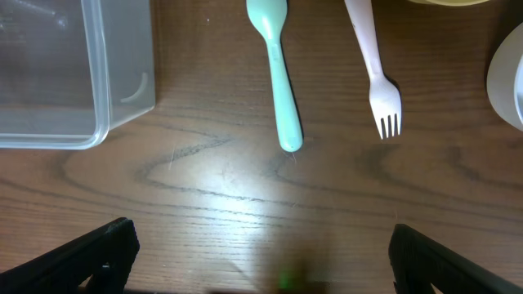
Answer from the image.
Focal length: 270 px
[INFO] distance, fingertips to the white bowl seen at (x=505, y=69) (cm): 23.2
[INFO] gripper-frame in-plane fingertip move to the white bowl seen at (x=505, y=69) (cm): right: 18.5, then up: 4.1
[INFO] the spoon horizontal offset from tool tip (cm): right: 2.8
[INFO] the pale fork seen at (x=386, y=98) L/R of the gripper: right
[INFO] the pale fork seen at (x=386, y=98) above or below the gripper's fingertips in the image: above
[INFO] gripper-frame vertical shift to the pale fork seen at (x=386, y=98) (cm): up: 1.3
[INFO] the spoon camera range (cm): 25.1
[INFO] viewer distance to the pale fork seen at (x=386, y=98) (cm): 23.1
